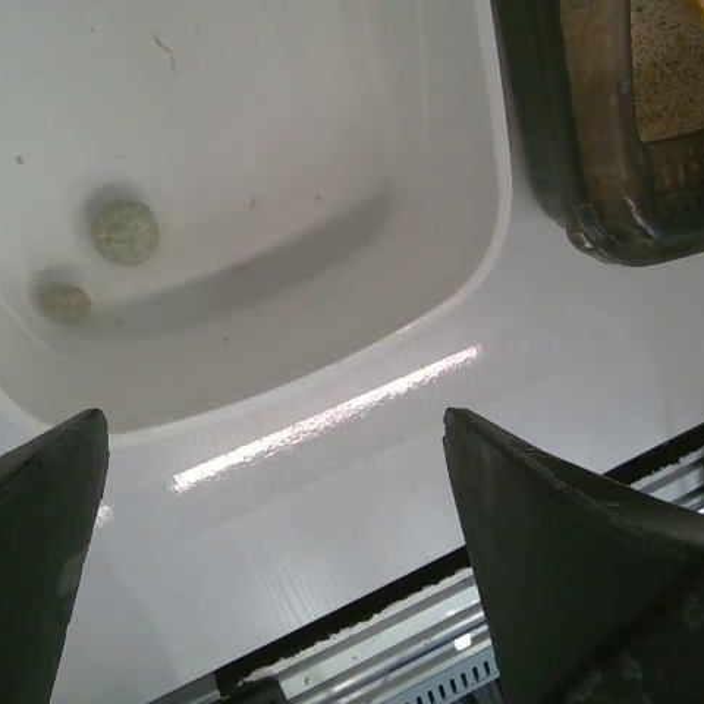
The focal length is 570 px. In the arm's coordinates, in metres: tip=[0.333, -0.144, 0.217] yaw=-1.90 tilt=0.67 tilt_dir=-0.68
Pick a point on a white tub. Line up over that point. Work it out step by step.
White tub: pixel (313, 145)
Spot straight below the gripper: (191, 303)
Error right in the image: about 0.074 m
Error up in the image: about 0.089 m
Image right, in the arm's axes = (cos(yaw), sin(yaw)) = (cos(-1.90), sin(-1.90)) = (-0.323, -0.946)
Image up, in the arm's axes = (-sin(yaw), cos(yaw)) = (0.946, -0.323)
Move = error right * image right + error up * image up = 0.074 * (-0.323, -0.946) + 0.089 * (0.946, -0.323) = (0.060, -0.099) m
Goal = tip + move = (0.333, -0.144) + (0.060, -0.099) = (0.393, -0.243) m
Length of the move = sqrt(0.060^2 + (-0.099)^2) = 0.116 m
Lined up to begin with (within 0.02 m)? 0.116 >= 0.02, so no
